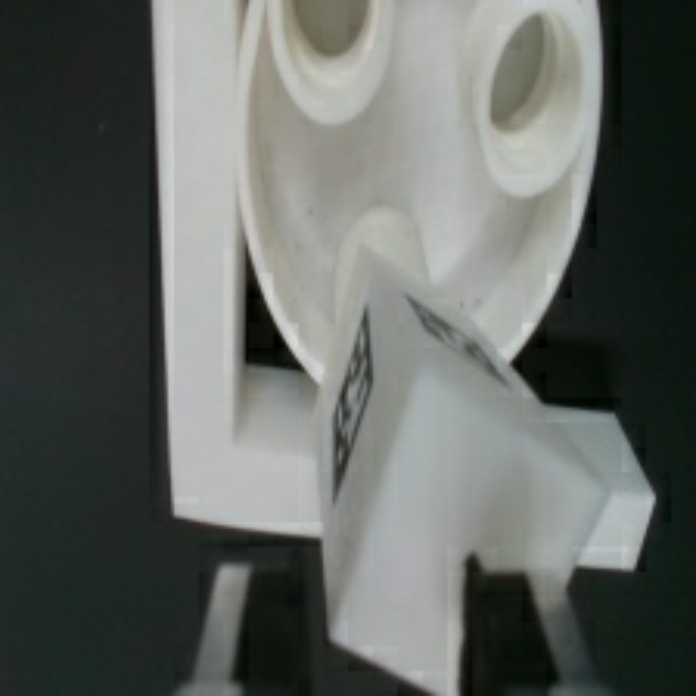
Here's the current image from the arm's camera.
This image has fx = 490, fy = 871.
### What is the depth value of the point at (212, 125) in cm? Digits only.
13.4

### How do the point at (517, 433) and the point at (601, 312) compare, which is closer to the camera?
point at (517, 433)

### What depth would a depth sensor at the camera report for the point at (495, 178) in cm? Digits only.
14.3

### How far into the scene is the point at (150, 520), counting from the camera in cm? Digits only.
20.7

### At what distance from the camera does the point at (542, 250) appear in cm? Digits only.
16.1

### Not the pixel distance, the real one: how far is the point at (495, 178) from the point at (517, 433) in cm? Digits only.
7.4

